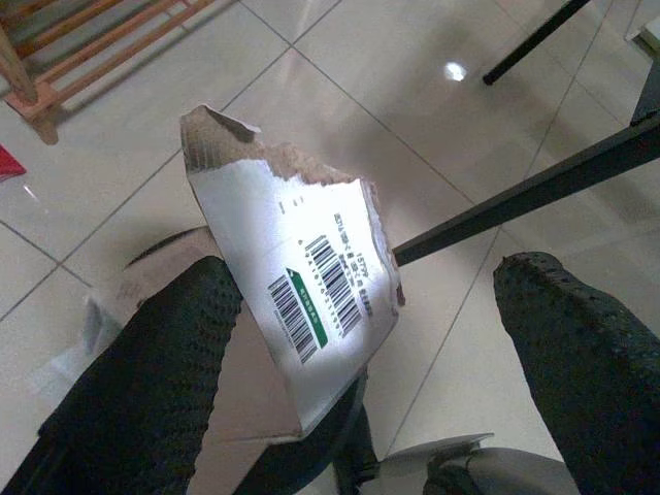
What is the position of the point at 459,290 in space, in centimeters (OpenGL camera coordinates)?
(23.1, -7.6, -78.8)

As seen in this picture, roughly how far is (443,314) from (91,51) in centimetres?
69.5

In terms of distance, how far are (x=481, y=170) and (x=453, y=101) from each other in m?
0.156

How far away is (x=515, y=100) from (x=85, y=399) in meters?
1.042

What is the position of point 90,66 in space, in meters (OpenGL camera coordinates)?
(-0.360, 0.269, -0.608)

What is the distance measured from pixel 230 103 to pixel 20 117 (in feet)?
0.951

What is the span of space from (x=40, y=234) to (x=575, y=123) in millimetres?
1111

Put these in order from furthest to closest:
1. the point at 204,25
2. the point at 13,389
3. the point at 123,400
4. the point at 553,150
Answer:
the point at 553,150 > the point at 204,25 > the point at 13,389 > the point at 123,400

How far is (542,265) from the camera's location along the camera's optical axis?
91 mm

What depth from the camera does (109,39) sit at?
603 mm

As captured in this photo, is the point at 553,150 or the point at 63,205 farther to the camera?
the point at 553,150

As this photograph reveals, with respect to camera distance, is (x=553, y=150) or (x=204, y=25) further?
(x=553, y=150)

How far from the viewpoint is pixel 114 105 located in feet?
2.004

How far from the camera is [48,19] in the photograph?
0.569 metres

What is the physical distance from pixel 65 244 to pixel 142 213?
0.105 meters

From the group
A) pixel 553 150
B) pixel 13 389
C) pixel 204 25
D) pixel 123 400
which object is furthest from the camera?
pixel 553 150

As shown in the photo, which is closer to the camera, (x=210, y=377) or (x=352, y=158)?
(x=210, y=377)

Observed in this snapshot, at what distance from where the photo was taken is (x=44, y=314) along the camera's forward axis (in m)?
0.527

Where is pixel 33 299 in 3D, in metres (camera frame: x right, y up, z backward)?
(-0.382, -0.062, -0.526)

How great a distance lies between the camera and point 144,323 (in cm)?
7.3

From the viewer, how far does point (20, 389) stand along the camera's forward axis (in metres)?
0.499

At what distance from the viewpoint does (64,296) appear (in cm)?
54.0

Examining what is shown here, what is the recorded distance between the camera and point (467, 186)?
0.848 m
